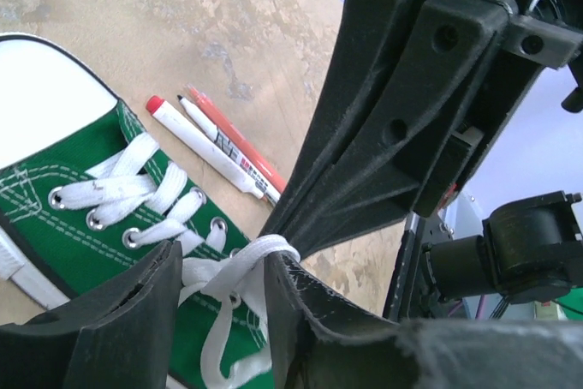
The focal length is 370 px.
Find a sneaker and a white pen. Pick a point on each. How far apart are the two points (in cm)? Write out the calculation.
Sneaker: at (70, 194), depth ≈ 14.6 cm
White pen: at (163, 110), depth ≈ 23.6 cm
Offset in the image plane ≈ 5.5 cm
Depth offset = 23.6 − 14.6 = 9.0 cm
Distance = √(offset in the image plane² + depth offset²) = √(5.5² + 9.0²) = 10.5 cm
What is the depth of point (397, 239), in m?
0.419
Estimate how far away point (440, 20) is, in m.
0.111
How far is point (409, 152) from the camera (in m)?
0.156
